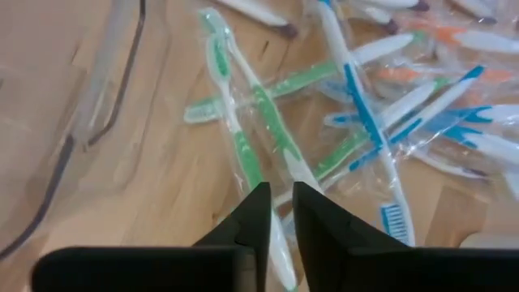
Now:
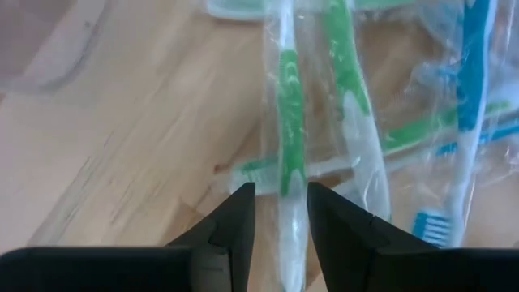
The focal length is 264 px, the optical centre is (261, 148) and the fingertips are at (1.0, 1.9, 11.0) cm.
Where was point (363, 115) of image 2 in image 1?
[297, 161]
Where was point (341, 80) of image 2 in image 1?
[278, 142]
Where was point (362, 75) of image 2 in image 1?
[290, 136]
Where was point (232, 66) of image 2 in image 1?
[206, 150]
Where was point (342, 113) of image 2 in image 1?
[285, 164]
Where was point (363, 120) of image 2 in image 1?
[298, 164]
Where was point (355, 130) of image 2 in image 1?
[295, 171]
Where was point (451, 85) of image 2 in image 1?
[354, 120]
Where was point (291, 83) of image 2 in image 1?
[245, 150]
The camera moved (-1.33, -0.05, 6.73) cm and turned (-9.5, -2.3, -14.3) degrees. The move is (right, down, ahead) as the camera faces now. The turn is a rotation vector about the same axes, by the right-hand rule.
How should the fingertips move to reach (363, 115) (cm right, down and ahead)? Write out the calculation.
Same point in image 1: (297, 161)
Lens distortion: small
Without the rotation = (297, 161) rotated by (9.5, 2.3, 14.3) degrees = (309, 127)
Parallax in x = 309 - 363 = -54 px
Pixels from centre = 309 - 261 = 48 px
Depth = (focal length * move right - pixels from centre * move ahead) / parallax = (264 * (-1.33) - 48 * 6.73) / (-54) = (-351.12 - 323.04) / (-54) = -674.16 / (-54) = 12.5 cm
Right of the camera = (x - centre x) * depth / focal length = (363 - 261) * 12.5 / 264 = 4.8 cm
Down from the camera = (y - centre y) * depth / focal length = (115 - 148) * 12.5 / 264 = -1.6 cm
Offset = (right, down, depth) - fingertips = (4.8, -1.6, 12.5) - (1.0, 1.9, 11.0) = (3.8, -3.5, 1.5) cm
Is that point where the fingertips would close? no
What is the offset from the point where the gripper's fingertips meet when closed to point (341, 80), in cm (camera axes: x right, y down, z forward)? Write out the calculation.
Same point in image 1: (278, 142)
Lens distortion: small
Without the rotation = (278, 142) rotated by (9.5, 2.3, 14.3) degrees = (295, 104)
Parallax in x = 295 - 341 = -46 px
Pixels from centre = 295 - 261 = 34 px
Depth = (focal length * move right - pixels from centre * move ahead) / parallax = (264 * (-1.33) - 34 * 6.73) / (-46) = (-351.12 - 228.82) / (-46) = -579.94 / (-46) = 12.6 cm
Right of the camera = (x - centre x) * depth / focal length = (341 - 261) * 12.6 / 264 = 3.8 cm
Down from the camera = (y - centre y) * depth / focal length = (80 - 148) * 12.6 / 264 = -3.2 cm
Offset = (right, down, depth) - fingertips = (3.8, -3.2, 12.6) - (1.0, 1.9, 11.0) = (2.8, -5.1, 1.6) cm
Is that point where the fingertips would close? no
